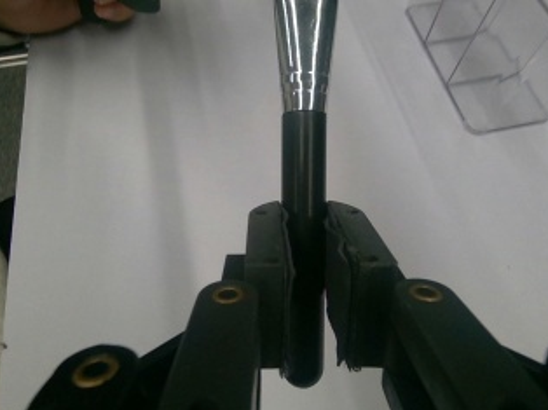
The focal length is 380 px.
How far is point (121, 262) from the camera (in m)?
0.216
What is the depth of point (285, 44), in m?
0.083
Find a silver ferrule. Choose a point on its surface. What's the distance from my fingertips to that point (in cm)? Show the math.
Where the fingertips would meet: at (299, 231), depth ≈ 11.2 cm
Silver ferrule: at (297, 35), depth ≈ 8.1 cm
Ahead = object depth − fingertip depth = 8.1 − 11.2 = -3.1 cm
Right of the fingertips ≈ -0.3 cm
Down from the fingertips ≈ -4.4 cm
Distance = √(ahead² + right² + down²) = √((-3.1)² + (-0.3)² + (-4.4)²) = 5.4 cm
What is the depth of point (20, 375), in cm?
19.1
